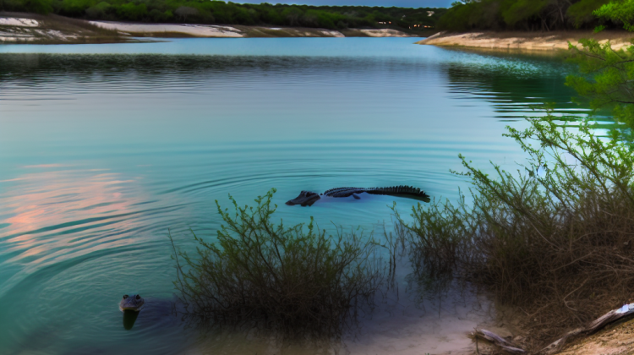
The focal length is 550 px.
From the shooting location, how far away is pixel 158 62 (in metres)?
46.0

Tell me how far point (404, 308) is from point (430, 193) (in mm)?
5216

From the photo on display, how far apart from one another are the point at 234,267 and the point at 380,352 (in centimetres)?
175

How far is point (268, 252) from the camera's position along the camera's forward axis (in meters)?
6.79

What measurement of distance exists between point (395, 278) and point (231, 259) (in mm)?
2365

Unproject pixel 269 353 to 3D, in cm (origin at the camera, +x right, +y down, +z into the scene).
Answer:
(-48, 177, 550)

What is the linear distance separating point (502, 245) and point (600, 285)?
3.70 feet

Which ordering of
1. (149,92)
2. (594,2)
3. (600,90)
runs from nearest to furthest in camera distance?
(600,90)
(149,92)
(594,2)

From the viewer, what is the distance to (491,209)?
7.53 meters

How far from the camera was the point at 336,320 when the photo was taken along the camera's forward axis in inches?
236

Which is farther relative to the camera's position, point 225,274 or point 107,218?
point 107,218

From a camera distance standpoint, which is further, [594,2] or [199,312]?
[594,2]

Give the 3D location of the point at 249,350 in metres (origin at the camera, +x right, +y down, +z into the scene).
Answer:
(-0.68, 1.75, 5.56)

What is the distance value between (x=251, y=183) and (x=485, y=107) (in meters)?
13.6

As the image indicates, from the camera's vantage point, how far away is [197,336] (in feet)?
19.1

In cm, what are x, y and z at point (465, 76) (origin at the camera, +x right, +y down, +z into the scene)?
(966, -658, 3569)

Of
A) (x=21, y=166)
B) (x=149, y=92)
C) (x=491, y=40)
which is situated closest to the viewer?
(x=21, y=166)

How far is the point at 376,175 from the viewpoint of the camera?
12.8m

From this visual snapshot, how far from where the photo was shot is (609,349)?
428 centimetres

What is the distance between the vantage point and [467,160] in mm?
14117

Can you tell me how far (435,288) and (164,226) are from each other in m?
4.67

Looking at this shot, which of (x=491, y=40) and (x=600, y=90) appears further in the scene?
(x=491, y=40)

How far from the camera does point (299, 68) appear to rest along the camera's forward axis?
41656mm
